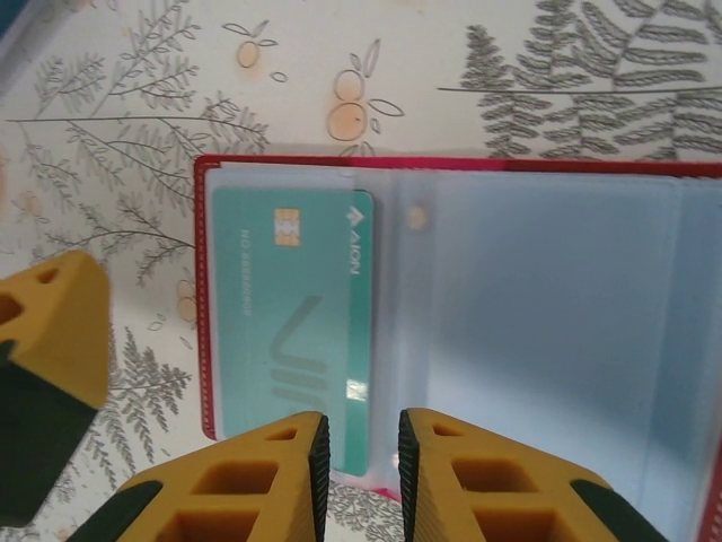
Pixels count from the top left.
Which one's nearer, the surface at (153,149) or the surface at (466,416)?
Answer:
the surface at (466,416)
What is the depth value of the surface at (80,42)?
Answer:
17.7 cm
Estimate the distance between the camera and the surface at (466,211).
Answer:
11.2 cm
I'd like the distance from the camera to the surface at (494,207).
Answer:
10.8 cm
Is the surface at (385,215) less than 6 cm out from the lens? True or false?
Answer:
false
Q: distance between the surface at (385,215) and the surface at (494,207)?
Answer:
2.9 cm
How far from the surface at (153,149) is the surface at (80,42)?
Answer:
5.8 cm
